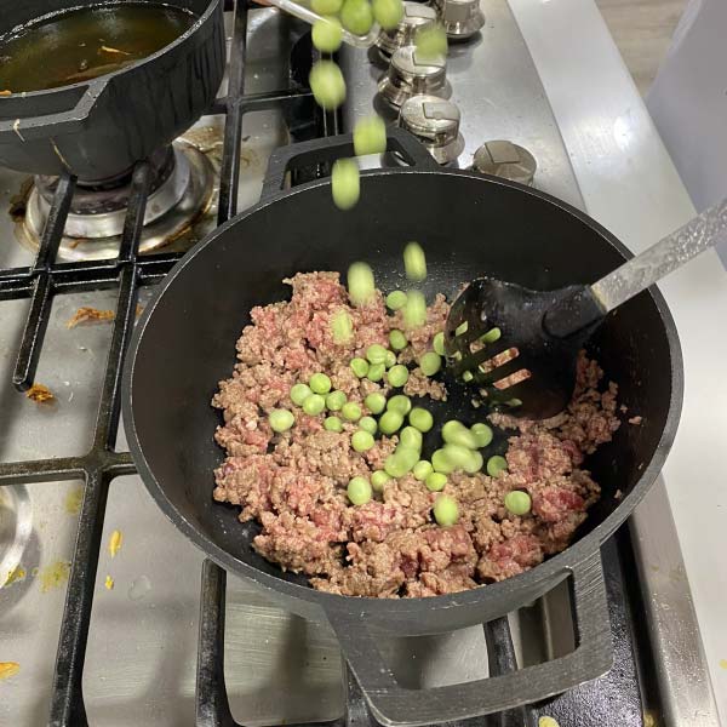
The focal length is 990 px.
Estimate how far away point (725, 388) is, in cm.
59.6
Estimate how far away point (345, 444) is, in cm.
61.1
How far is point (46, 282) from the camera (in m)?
0.60
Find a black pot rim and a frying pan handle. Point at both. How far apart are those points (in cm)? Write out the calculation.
Black pot rim: pixel (433, 604), depth ≈ 44.2 cm
Frying pan handle: pixel (493, 687), depth ≈ 42.6 cm
Difference in the image plane ≈ 4.1 cm
Depth difference = 44.2 - 42.6 = 1.6 cm
Distance = √(difference in the image plane² + depth difference²) = √(4.1² + 1.6²) = 4.4 cm
